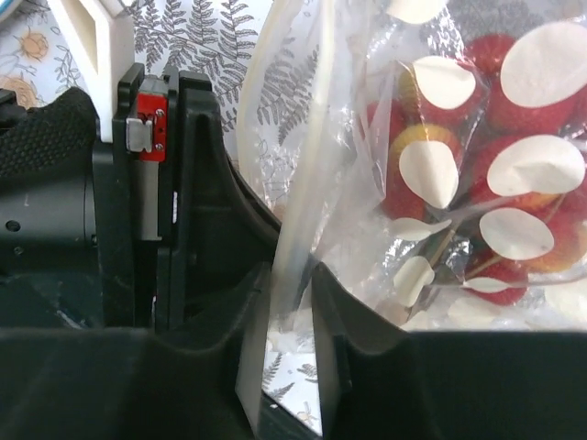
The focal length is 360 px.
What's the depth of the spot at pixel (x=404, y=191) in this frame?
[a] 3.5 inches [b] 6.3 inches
b
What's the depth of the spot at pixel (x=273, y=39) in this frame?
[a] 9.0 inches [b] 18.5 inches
a
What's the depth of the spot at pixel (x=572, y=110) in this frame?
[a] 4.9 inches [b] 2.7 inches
a
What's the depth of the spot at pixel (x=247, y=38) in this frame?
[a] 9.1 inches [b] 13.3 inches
a
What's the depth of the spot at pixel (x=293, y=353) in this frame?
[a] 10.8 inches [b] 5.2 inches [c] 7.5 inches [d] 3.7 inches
a
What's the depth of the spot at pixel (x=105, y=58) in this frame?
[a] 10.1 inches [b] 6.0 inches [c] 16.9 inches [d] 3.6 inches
d
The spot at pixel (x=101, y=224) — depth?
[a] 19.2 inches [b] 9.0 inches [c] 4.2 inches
c
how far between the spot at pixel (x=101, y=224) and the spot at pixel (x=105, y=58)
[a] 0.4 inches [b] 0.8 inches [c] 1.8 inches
c
